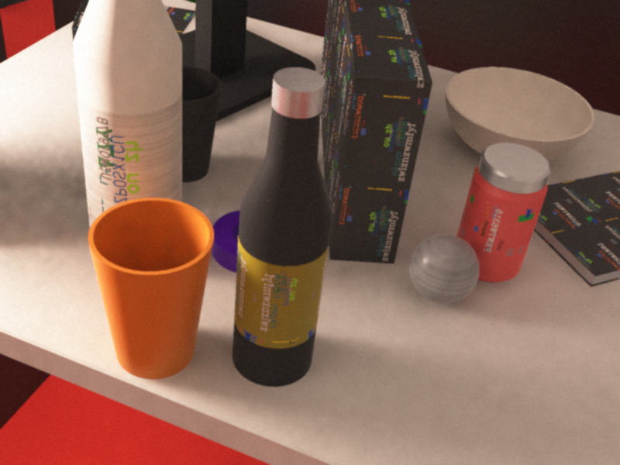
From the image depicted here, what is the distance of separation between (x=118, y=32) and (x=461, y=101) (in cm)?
46.2

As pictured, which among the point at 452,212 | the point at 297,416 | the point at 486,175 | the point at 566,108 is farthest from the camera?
the point at 566,108

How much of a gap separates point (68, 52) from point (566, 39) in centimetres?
74.6

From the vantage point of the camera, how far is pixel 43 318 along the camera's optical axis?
2.013ft

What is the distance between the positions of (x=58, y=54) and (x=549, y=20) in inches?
28.87

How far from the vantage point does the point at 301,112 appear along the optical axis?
0.46 m

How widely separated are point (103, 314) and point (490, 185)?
0.32m

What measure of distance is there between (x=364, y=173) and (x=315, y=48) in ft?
1.41

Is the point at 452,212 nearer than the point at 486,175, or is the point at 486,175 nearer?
the point at 486,175

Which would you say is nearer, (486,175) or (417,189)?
(486,175)

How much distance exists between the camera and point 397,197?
2.164 ft

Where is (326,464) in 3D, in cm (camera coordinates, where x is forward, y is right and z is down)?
(53.9, 1.1, 15.5)

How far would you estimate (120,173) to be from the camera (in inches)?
23.68

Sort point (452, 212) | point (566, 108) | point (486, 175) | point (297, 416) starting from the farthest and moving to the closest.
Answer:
point (566, 108)
point (452, 212)
point (486, 175)
point (297, 416)

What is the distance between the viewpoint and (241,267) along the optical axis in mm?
533

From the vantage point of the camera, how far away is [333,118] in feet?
2.44

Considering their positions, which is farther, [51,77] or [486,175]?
[51,77]

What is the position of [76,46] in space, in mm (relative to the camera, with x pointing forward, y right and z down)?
(561, -162, -129)

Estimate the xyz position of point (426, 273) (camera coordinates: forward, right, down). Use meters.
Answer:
(0.640, 0.092, 0.032)

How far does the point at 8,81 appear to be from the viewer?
887mm

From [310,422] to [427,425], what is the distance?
0.08 metres

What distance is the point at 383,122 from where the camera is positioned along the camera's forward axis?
0.62 metres

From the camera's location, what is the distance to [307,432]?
55.3 cm
